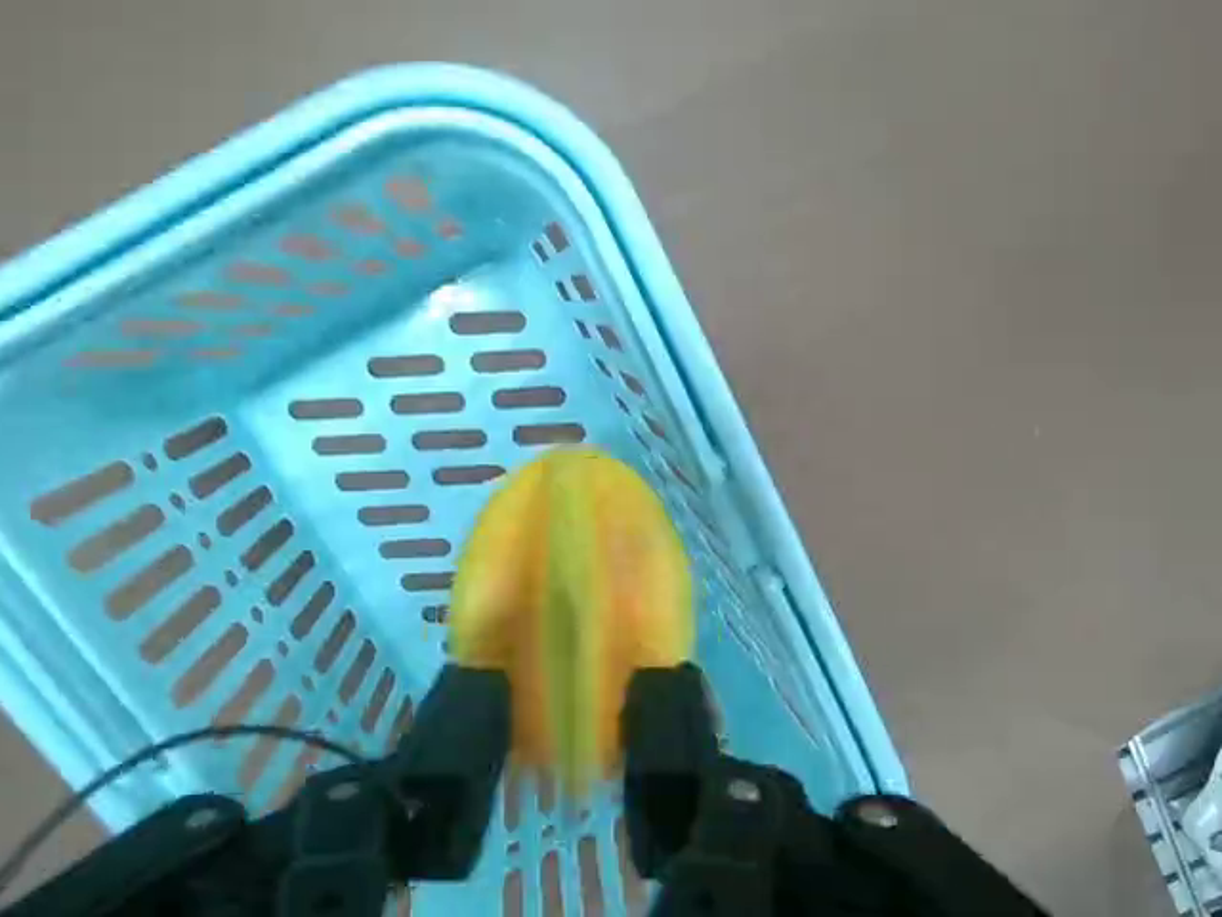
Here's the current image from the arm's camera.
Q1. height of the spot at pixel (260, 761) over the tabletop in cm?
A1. 13.1 centimeters.

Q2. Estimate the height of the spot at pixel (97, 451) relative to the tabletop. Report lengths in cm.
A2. 11.4 centimeters.

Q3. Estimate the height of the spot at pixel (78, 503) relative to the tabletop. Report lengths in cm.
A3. 12.6 centimeters.

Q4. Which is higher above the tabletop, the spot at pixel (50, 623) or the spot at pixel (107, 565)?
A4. The spot at pixel (50, 623).

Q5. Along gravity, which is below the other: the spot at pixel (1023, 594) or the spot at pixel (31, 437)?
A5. The spot at pixel (1023, 594).

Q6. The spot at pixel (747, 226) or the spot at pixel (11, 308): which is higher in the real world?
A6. The spot at pixel (11, 308).

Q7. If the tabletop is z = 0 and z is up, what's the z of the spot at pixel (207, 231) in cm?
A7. 17.9 centimeters.

